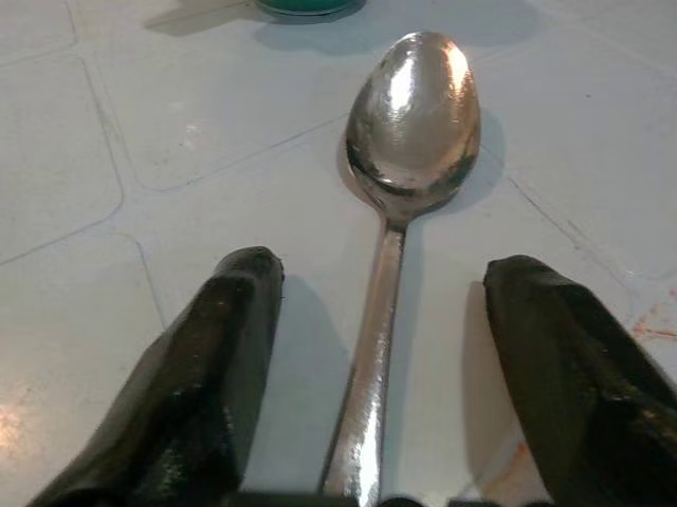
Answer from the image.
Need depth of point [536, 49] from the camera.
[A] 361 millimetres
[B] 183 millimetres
B
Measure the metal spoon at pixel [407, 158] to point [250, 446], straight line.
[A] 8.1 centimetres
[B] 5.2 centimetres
A
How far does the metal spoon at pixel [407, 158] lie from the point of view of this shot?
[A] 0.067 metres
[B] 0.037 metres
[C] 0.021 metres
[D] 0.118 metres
D
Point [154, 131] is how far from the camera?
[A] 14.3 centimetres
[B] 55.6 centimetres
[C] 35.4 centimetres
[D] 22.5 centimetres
A
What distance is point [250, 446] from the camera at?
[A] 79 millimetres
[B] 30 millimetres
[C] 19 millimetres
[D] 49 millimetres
A
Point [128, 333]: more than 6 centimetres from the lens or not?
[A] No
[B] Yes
B
